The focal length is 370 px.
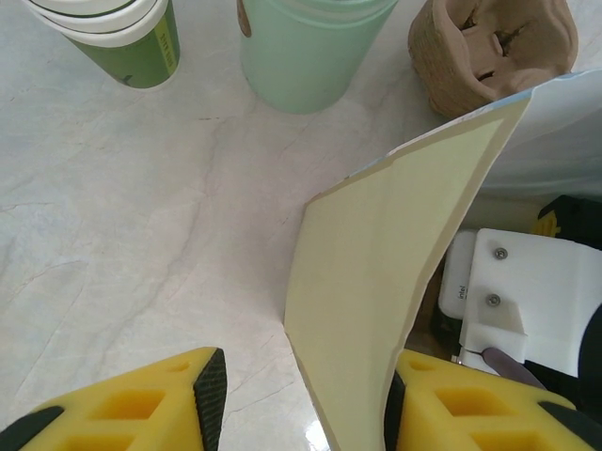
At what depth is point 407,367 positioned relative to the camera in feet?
0.252

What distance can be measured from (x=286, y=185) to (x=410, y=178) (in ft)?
0.803

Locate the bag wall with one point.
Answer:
(367, 282)

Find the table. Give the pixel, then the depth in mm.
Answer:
(141, 235), 317 mm

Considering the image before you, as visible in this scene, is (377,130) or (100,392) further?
(377,130)

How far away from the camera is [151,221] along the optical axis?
31.8 centimetres

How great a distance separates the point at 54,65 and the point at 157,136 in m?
0.106

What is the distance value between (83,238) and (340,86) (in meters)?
0.252

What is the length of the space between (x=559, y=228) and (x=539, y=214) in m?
0.020

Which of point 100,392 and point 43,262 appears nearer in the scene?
point 100,392

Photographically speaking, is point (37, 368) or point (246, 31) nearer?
point (246, 31)

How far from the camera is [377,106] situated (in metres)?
0.348

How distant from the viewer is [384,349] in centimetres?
8.2

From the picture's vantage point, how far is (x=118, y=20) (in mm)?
207

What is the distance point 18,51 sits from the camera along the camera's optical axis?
1.022 feet

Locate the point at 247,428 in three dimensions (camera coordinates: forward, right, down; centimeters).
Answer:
(31.9, -4.2, 17.6)

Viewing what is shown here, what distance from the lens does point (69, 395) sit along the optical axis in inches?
2.63

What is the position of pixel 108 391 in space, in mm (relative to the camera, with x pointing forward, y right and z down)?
(68, -35, 31)

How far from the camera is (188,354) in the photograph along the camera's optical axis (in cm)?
8.4
